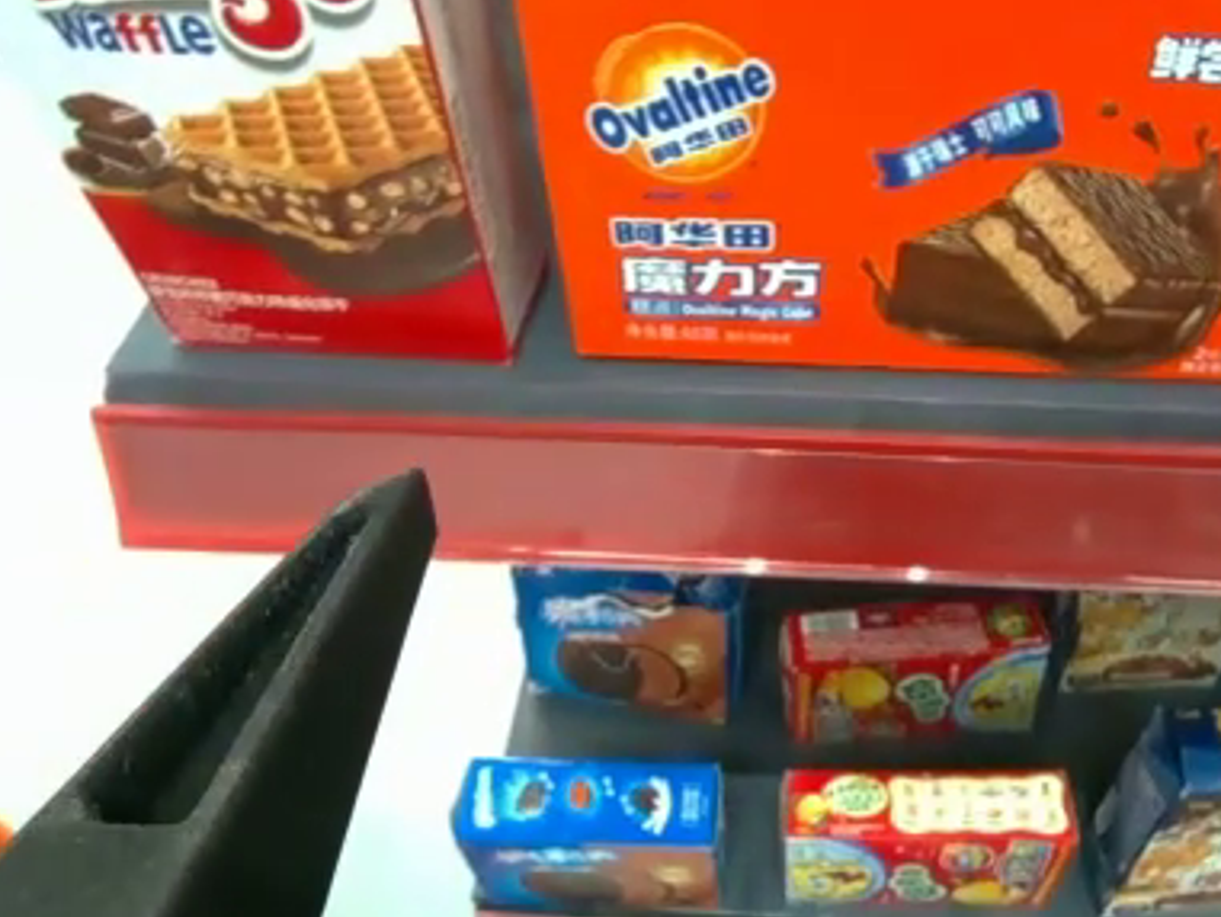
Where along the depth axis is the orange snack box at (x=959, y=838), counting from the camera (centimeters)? ~50 cm
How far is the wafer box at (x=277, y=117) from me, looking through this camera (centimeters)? ~21 cm
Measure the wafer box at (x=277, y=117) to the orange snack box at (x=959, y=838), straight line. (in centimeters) ~41 cm
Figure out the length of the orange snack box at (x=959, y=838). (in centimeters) ~14 cm
